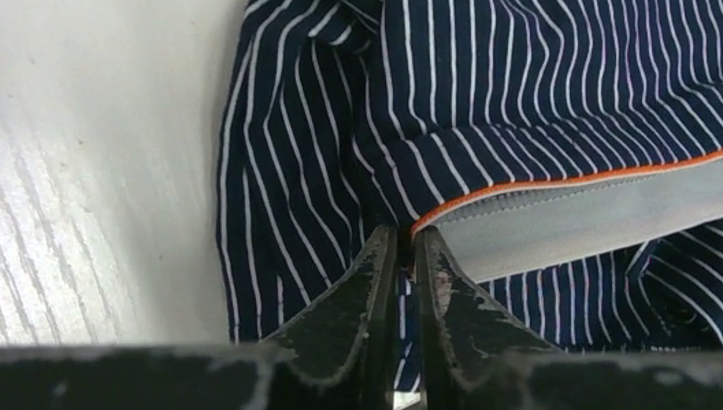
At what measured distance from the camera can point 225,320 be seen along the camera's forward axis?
16.4cm

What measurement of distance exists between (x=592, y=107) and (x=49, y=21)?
0.15 meters

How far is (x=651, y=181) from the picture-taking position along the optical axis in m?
0.18

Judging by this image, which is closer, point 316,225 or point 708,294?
point 316,225

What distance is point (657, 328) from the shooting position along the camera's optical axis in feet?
0.67

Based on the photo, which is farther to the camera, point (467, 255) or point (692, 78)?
point (692, 78)

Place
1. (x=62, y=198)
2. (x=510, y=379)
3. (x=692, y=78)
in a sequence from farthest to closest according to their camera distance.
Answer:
(x=692, y=78)
(x=62, y=198)
(x=510, y=379)

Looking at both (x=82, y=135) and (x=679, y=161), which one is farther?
(x=679, y=161)

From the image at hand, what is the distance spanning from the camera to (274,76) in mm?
155

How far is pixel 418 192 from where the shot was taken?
0.494 ft

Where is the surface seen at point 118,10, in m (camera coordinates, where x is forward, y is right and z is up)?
(0.150, -0.060, 0.049)

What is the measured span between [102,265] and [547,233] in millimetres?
120

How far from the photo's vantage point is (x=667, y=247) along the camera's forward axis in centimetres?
19.9

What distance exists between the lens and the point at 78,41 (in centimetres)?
14.8

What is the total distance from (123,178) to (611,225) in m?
0.14

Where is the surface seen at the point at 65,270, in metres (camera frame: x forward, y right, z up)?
(0.151, -0.071, -0.016)

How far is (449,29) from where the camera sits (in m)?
0.16

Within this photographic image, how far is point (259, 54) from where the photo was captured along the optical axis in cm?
15.2

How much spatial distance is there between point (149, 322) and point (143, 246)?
20 mm

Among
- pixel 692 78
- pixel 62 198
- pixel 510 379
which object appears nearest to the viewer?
pixel 510 379

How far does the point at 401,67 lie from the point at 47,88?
8.6 centimetres

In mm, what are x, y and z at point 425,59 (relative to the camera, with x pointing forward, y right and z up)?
(157, 17, 39)

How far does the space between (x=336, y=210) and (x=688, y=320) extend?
12.7cm
